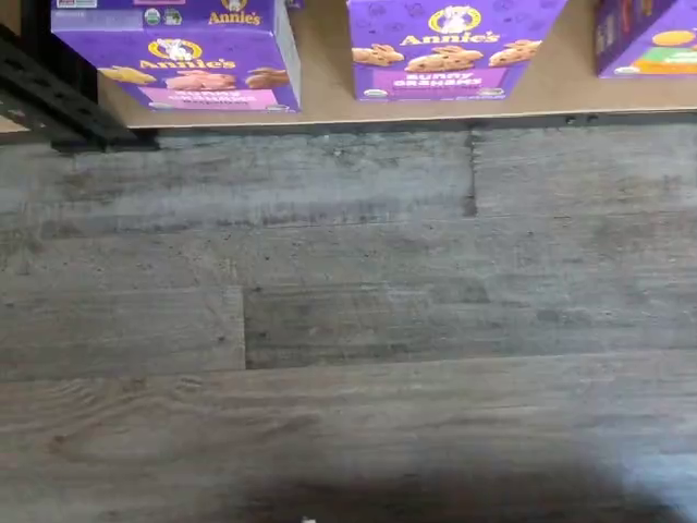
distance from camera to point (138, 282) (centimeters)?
Close to 66.8 centimeters.
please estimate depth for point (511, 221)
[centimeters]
It's roughly 66.3 centimeters from the lens.
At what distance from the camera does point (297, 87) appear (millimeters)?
Roughly 568 millimeters from the viewpoint.
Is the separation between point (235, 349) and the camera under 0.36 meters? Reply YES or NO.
NO
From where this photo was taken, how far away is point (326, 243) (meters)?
Somewhere near 0.665 meters.
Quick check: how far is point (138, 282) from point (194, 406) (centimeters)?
approx 13.7 centimeters
